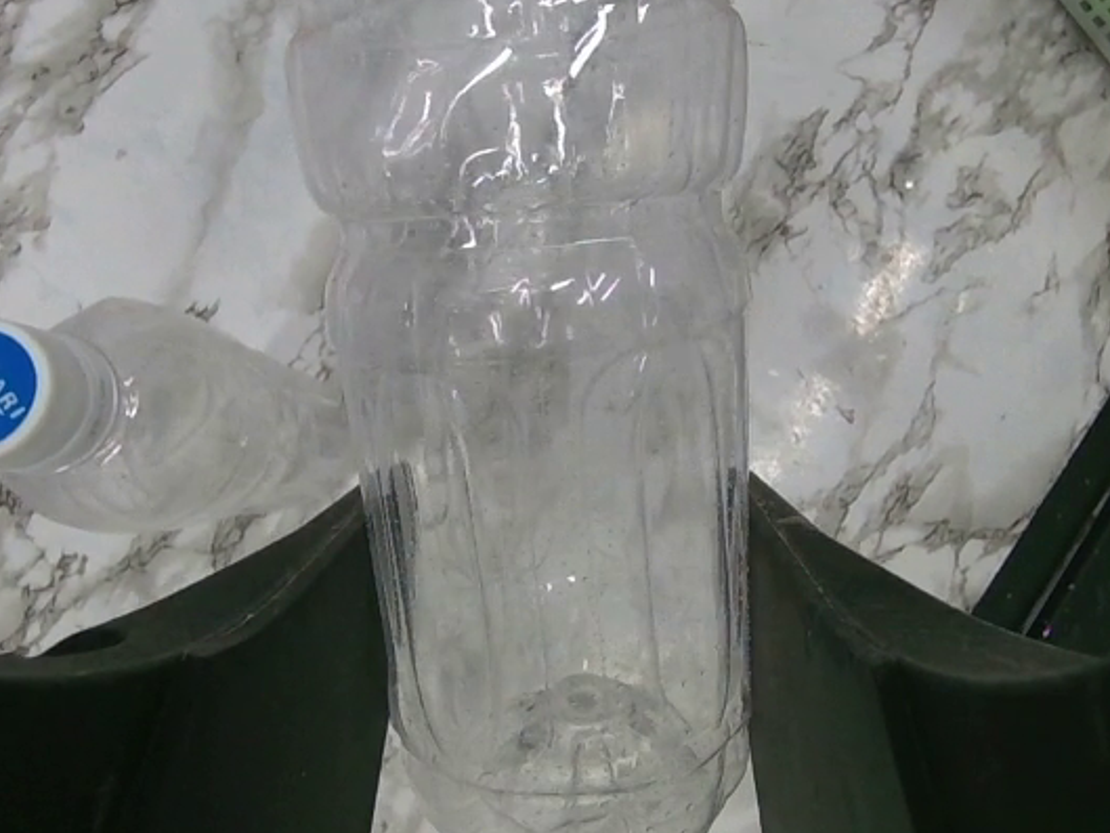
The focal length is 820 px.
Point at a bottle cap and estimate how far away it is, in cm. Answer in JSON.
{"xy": [19, 399], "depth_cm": 15.9}
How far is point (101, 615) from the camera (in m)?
0.355
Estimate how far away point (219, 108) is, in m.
0.377
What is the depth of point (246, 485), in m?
0.259
